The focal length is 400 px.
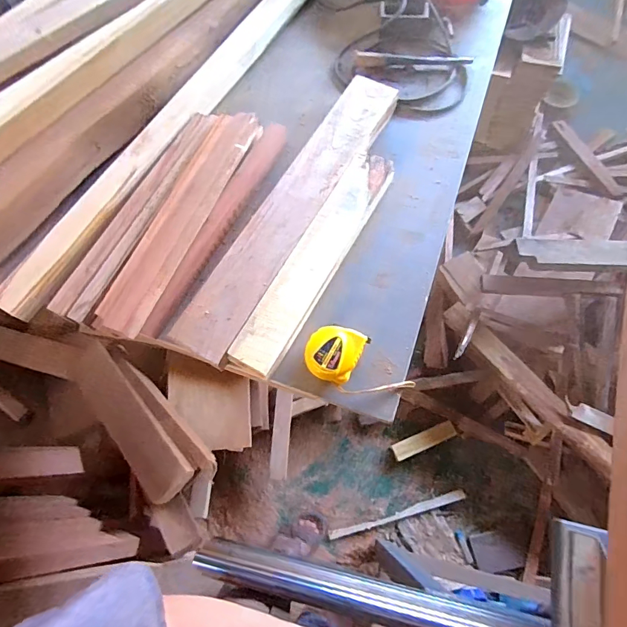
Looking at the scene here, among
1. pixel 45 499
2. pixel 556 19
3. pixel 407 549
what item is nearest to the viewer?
pixel 45 499

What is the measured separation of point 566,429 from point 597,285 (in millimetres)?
454

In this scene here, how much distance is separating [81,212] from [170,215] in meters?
0.152

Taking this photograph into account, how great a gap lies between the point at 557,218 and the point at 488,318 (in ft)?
1.776

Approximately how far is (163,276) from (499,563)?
4.299 ft

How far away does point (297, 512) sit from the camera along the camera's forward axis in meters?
1.306

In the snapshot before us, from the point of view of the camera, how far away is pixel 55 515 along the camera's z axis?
97.2 cm

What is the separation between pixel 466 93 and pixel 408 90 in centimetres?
11.6

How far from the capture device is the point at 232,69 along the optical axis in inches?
33.52

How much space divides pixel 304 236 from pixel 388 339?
0.212 m

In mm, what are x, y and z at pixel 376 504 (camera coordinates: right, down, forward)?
(203, 612, 1300)

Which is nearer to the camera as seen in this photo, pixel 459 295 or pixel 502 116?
pixel 459 295

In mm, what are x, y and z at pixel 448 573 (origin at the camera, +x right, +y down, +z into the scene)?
(404, 778, 1211)

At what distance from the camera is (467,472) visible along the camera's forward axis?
1333 mm

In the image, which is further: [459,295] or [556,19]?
[556,19]

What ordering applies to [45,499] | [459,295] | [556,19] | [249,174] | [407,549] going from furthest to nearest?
[556,19] > [459,295] > [407,549] > [45,499] > [249,174]

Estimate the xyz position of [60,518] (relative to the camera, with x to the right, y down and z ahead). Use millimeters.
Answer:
(-611, 495, 976)

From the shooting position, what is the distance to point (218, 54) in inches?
33.12

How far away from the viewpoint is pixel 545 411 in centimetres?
122.6

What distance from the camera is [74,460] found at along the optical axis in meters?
1.131

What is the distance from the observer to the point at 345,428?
4.511ft

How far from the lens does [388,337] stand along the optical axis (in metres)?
0.632

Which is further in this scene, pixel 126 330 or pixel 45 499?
pixel 45 499
